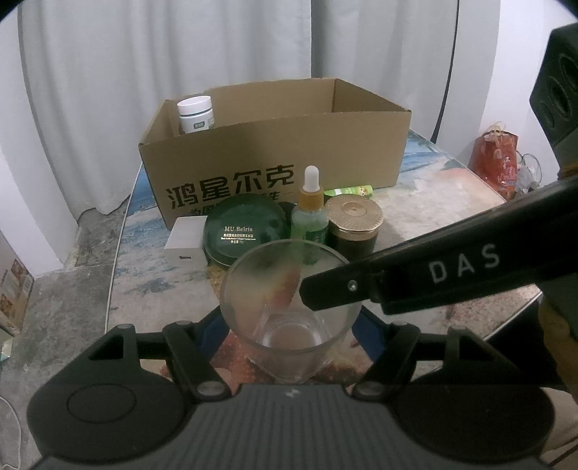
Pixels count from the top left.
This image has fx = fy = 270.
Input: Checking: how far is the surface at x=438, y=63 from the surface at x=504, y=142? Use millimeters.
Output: 554
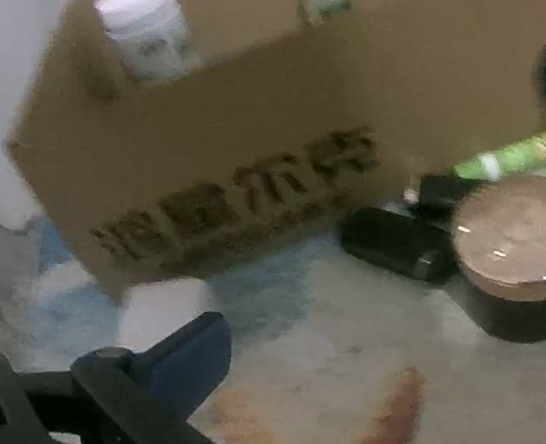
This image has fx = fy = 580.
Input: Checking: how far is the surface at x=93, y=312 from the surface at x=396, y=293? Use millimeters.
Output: 168
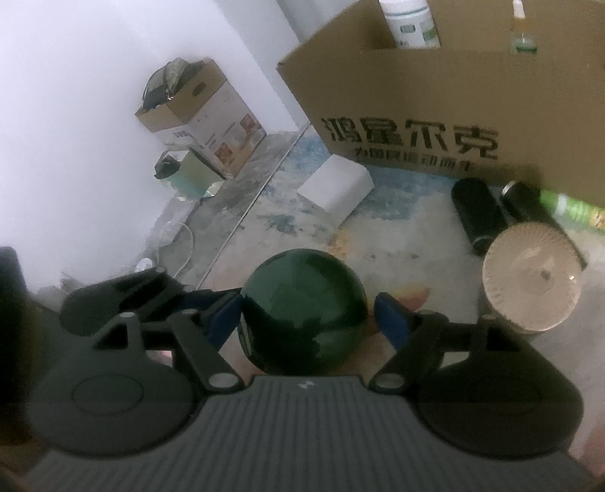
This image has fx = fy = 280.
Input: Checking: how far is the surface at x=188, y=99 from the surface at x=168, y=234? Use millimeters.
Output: 651
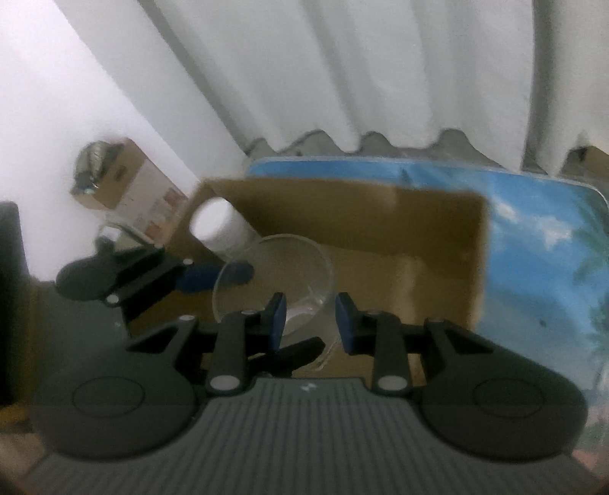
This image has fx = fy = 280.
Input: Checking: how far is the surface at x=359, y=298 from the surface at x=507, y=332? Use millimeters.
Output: 162
